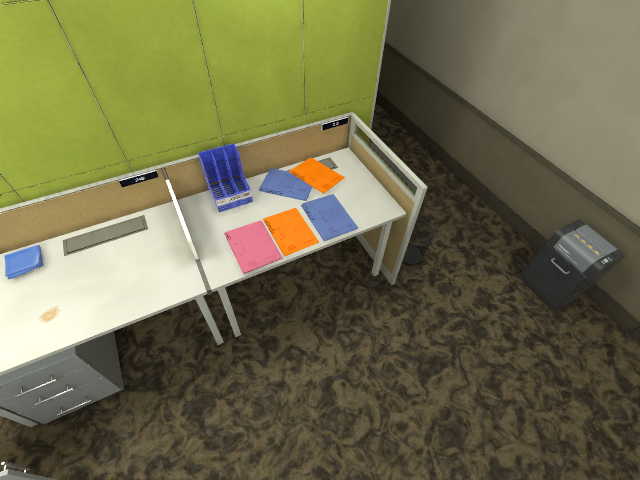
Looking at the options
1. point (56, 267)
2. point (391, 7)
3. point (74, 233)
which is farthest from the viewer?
point (391, 7)

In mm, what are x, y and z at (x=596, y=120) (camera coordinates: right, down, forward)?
(1716, -742, 2268)

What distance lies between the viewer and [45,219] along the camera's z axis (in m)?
1.953

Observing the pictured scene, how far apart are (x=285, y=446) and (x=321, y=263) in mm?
1284

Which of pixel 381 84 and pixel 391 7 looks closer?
pixel 391 7

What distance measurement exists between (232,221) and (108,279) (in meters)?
0.699

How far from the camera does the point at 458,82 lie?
3137mm

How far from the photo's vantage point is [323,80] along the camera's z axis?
2165mm

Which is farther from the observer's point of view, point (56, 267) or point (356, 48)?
point (356, 48)

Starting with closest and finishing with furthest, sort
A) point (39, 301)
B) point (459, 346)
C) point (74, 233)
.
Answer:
point (39, 301) → point (74, 233) → point (459, 346)

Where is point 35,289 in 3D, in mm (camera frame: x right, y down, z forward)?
(-1414, 246, 1816)

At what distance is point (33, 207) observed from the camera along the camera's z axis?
1877 mm

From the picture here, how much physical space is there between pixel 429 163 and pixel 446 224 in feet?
2.661

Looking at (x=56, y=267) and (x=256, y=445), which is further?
(x=256, y=445)

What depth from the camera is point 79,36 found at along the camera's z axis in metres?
1.487

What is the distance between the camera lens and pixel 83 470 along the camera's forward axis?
1.979 meters

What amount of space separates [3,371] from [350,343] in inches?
71.11

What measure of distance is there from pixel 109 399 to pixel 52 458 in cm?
36.8

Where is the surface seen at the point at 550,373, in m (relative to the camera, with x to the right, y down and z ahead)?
(1.492, 0.864, 2.366)

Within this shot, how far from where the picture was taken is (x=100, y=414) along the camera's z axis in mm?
2154

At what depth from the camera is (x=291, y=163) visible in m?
2.483

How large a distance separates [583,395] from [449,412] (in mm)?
872

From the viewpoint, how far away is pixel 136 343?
2429 millimetres
